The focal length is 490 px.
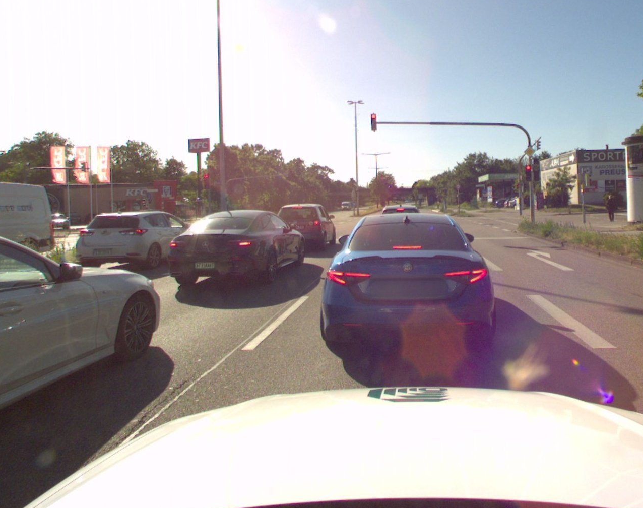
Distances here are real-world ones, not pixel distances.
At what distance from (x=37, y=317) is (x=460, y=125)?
22.5 metres

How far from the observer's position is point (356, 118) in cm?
6042

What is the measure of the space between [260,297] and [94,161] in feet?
181

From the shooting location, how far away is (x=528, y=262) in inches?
467

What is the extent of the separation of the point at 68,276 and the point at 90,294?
288 millimetres

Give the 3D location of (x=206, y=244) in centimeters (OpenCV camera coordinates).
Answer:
(-194, -21, 923)

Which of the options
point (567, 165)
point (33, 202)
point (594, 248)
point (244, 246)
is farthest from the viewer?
point (567, 165)

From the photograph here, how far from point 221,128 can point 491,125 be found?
559 inches

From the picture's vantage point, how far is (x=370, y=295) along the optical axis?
4.75m

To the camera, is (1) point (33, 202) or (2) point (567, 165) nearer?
(1) point (33, 202)

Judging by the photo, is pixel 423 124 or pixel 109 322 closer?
pixel 109 322

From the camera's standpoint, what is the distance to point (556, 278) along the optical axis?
927 centimetres

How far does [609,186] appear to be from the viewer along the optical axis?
49665mm

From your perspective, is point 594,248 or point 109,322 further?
point 594,248

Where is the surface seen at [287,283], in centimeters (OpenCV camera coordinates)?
(-55, 54, 981)

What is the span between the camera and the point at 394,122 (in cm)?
2399

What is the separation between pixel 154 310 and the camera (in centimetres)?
575

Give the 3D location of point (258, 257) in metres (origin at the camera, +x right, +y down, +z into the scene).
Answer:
(-1.05, 0.03, 9.24)

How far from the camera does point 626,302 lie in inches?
271

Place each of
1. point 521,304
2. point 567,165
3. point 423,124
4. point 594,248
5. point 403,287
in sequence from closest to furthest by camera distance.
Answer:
point 403,287
point 521,304
point 594,248
point 423,124
point 567,165

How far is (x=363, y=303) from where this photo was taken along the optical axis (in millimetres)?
4685

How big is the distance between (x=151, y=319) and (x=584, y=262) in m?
10.2

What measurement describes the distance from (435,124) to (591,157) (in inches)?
1406
